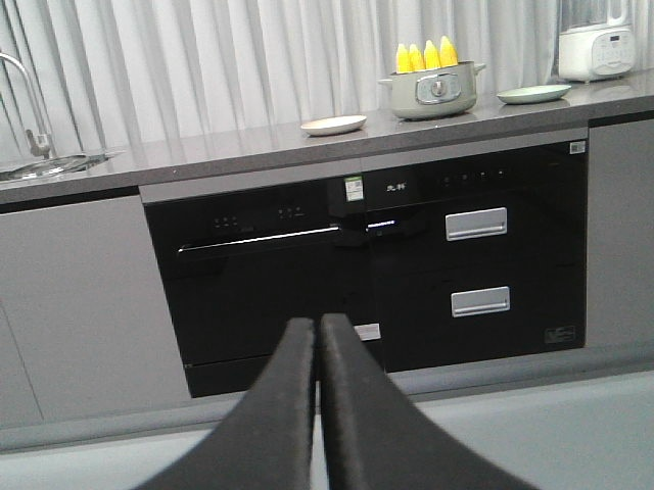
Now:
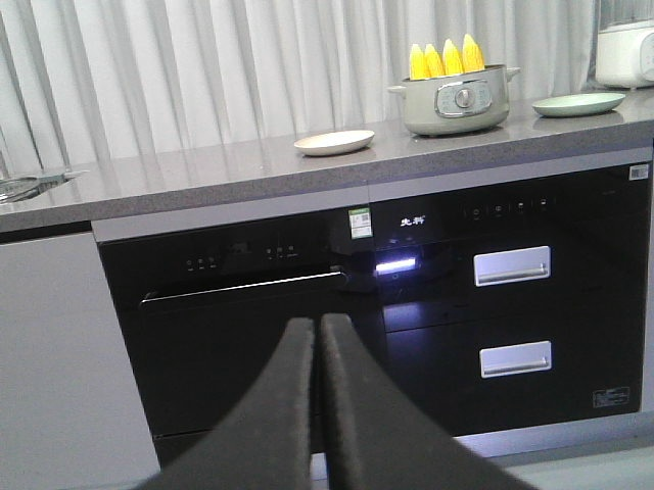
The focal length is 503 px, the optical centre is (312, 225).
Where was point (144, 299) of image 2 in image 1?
[180, 249]
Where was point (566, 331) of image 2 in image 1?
[522, 278]
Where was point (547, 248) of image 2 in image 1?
[504, 209]
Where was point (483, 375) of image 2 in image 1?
[454, 314]
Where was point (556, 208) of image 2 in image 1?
[511, 177]
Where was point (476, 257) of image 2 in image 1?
[447, 217]
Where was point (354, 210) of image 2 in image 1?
[349, 178]
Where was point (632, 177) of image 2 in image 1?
[572, 151]
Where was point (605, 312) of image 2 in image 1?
[553, 263]
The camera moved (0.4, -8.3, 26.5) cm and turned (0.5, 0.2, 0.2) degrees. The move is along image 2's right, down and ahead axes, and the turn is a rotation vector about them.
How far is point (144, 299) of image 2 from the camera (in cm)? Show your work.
In image 1: (180, 249)
Lens distortion: small
Corrected for the turn = (180, 249) rotated by (-0.5, -0.2, -0.2) degrees = (178, 254)
Disparity in y = 254 - 299 = -45 px
Pixels from centre = 254 - 225 = 29 px
Depth = (focal length · move down - pixels from centre · move ahead) / disparity = (503 · (-8.3) - 29 · 26.5) / (-45) = (-4174.9 - 768.5) / (-45) = -4943.4 / (-45) = 109.9 cm
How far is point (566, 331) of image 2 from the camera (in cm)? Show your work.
In image 1: (522, 278)
Lens distortion: small
Corrected for the turn = (522, 278) rotated by (-0.5, -0.2, -0.2) degrees = (520, 282)
Disparity in y = 282 - 331 = -49 px
Pixels from centre = 282 - 225 = 57 px
Depth = (focal length · move down - pixels from centre · move ahead) / disparity = (503 · (-8.3) - 57 · 26.5) / (-49) = (-4174.9 - 1510.5) / (-49) = -5685.4 / (-49) = 116.0 cm
